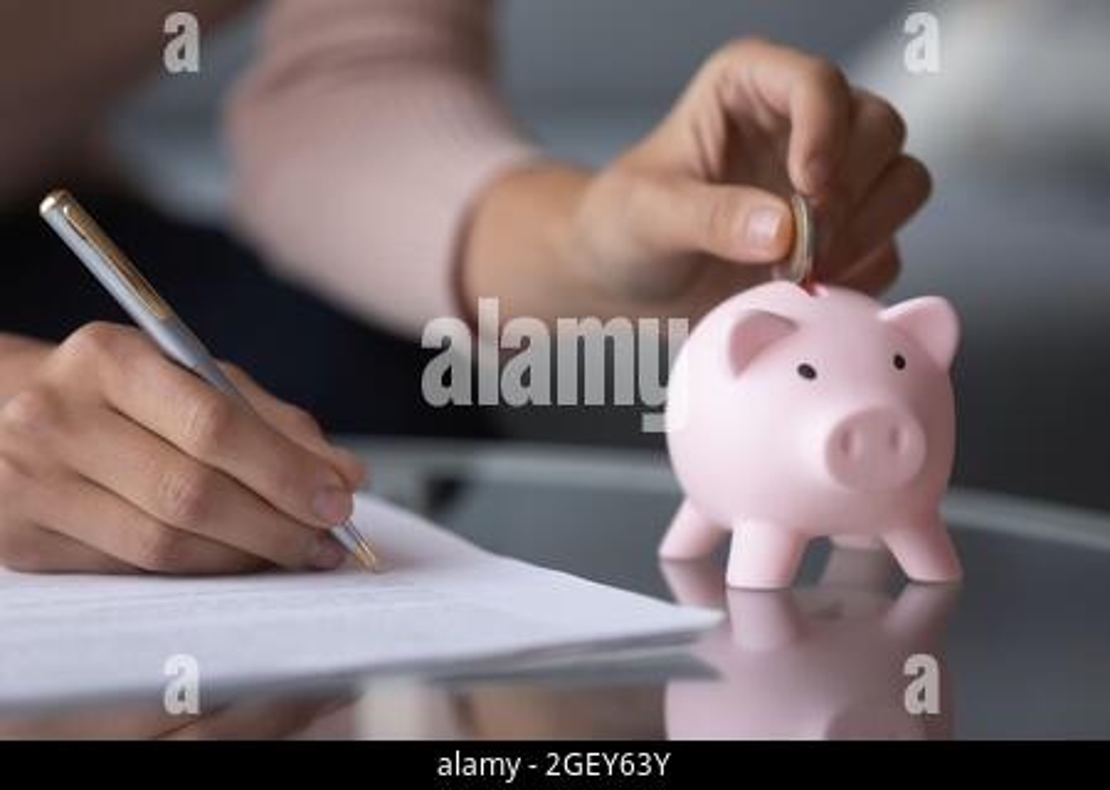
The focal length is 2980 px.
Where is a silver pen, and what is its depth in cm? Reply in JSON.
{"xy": [159, 319], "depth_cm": 82.9}
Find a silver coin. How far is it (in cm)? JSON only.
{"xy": [800, 243], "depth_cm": 84.9}
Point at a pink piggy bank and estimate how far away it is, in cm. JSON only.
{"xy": [815, 430], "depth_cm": 80.0}
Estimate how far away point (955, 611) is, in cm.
82.4
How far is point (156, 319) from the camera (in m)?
0.828
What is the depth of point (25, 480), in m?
0.832
